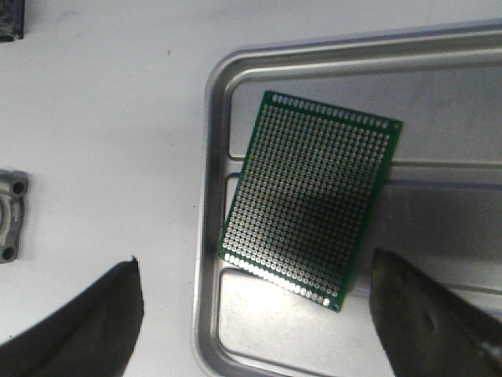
TCP correction for the grey metal tray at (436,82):
6.8 centimeters right, 5.3 centimeters up
TCP correction for the green circuit board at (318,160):
2.6 centimeters right, 2.0 centimeters up
the green circuit board along-axis offset from the gripper tips:
6.0 centimeters
the grey metal tray ahead of fingertips along the tool axis:
5.5 centimeters
